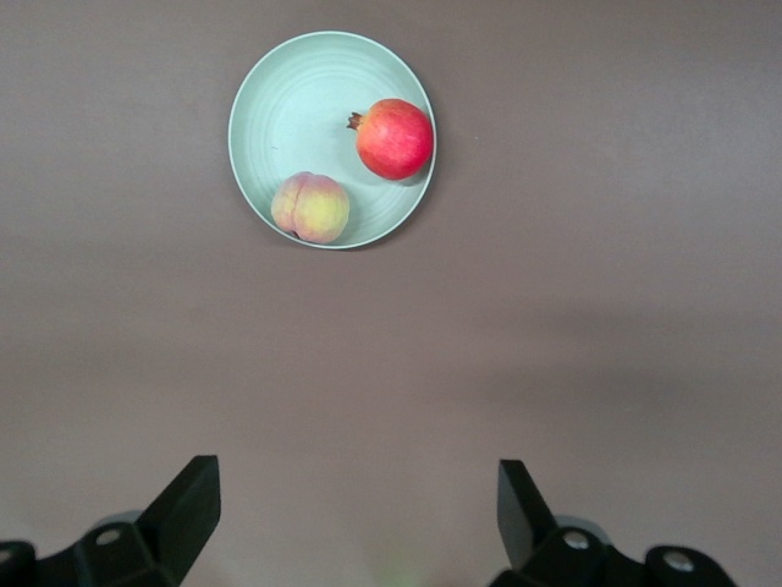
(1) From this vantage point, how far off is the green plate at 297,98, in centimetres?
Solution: 52.5 centimetres.
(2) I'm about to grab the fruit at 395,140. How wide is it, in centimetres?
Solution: About 7.9 centimetres, judging by the image.
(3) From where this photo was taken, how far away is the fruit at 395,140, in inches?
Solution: That's 18.3 inches.
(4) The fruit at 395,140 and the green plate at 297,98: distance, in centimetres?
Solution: roughly 14.2 centimetres
